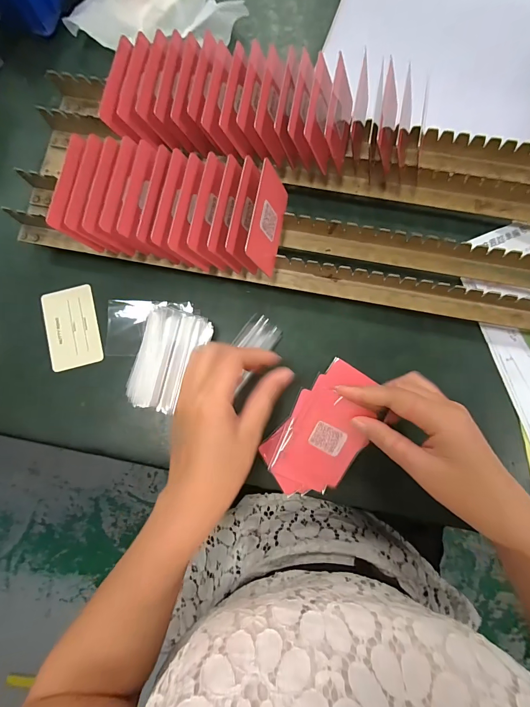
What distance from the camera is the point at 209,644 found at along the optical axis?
20.3cm

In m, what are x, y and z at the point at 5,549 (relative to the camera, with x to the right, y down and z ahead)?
(-0.826, 0.625, 1.053)

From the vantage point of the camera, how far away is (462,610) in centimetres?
39.3

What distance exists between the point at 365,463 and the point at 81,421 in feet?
0.94

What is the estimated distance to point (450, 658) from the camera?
195 millimetres

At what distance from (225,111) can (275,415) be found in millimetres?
279

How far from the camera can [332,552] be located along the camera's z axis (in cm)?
35.1

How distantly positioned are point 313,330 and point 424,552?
0.35m

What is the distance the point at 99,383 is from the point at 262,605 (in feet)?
0.82

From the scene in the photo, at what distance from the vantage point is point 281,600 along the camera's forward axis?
9.11 inches

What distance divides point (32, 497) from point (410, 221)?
1281 mm

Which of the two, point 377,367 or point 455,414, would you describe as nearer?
point 455,414

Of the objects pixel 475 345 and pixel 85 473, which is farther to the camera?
pixel 85 473

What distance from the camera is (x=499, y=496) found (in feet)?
0.74

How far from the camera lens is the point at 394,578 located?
353mm

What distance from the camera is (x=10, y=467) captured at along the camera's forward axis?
1.08 meters

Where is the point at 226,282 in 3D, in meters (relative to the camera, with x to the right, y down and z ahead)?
(-0.041, -0.076, 0.354)

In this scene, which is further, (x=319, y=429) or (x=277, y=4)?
(x=277, y=4)

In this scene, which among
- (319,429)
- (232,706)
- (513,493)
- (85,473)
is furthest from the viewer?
(85,473)

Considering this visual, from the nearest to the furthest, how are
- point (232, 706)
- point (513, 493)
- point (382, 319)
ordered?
point (232, 706) < point (513, 493) < point (382, 319)

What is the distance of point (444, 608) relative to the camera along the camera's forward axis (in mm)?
382

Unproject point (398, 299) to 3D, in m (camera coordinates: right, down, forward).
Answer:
(0.131, -0.053, 0.324)

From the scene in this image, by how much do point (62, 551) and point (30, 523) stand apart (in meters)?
0.16
